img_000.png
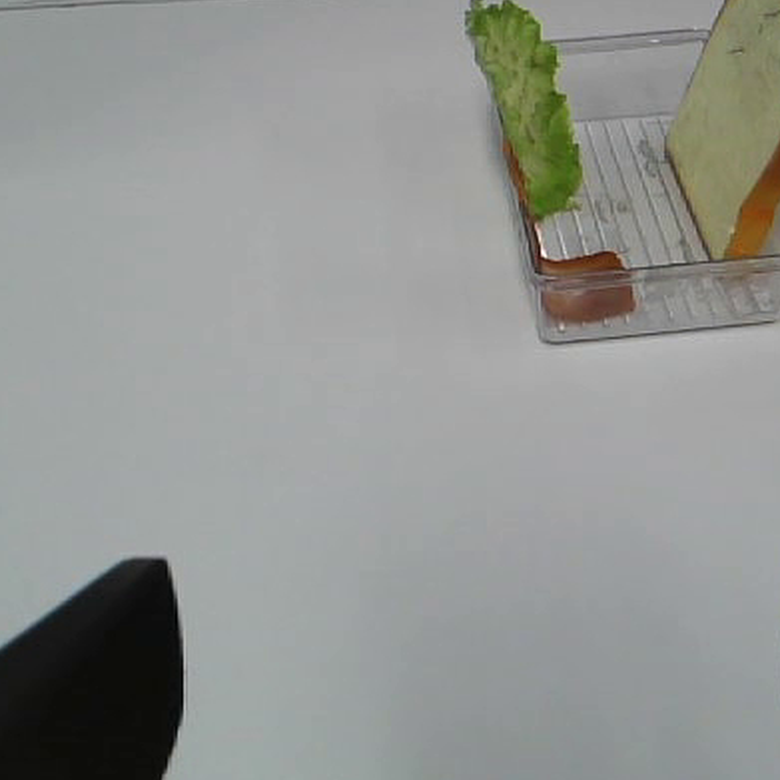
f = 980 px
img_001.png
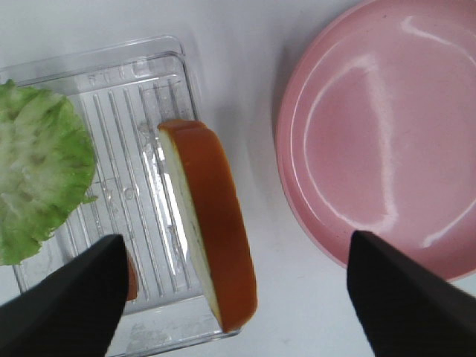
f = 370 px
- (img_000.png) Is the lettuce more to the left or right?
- right
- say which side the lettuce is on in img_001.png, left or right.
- left
